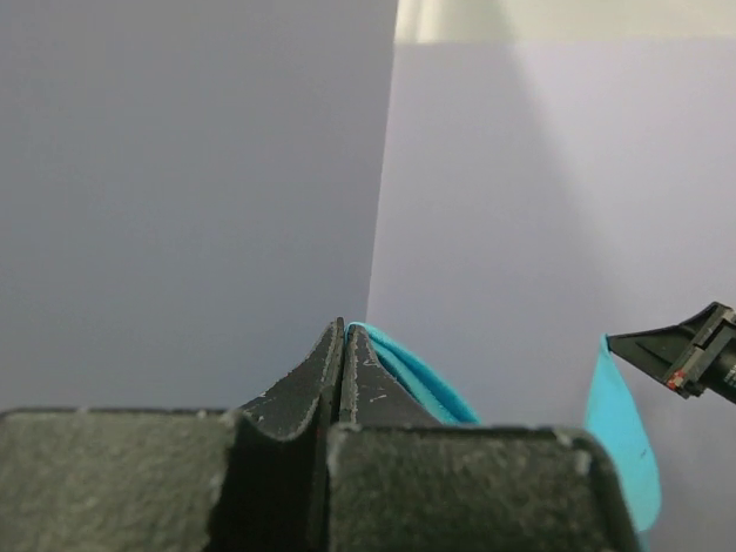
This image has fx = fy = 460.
Tell me how far into the scene the spot at pixel 168,109 sits, measured from the camera.
1: 41.8 centimeters
2: 100.2 centimeters
3: 27.0 centimeters
4: 64.8 centimeters
Answer:
4
From this vantage point, how far off is the spot at pixel 525,101?
1: 82.7 centimeters
2: 55.9 centimeters
3: 180.9 centimeters
4: 122.3 centimeters
Answer:
1
Estimate how far from the lens the spot at pixel 114,433 is.
1: 11.1 centimeters
2: 3.3 centimeters
3: 1.8 centimeters
4: 6.0 centimeters
Answer:
2
is the spot at pixel 358,75 behind the spot at pixel 119,119 depth-wise
1: Yes
2: No
Answer:
1
Report the point-to-point distance between the spot at pixel 119,119 and the spot at pixel 525,101.
1: 14.5 centimeters
2: 24.1 centimeters
3: 66.1 centimeters
4: 39.9 centimeters
Answer:
3
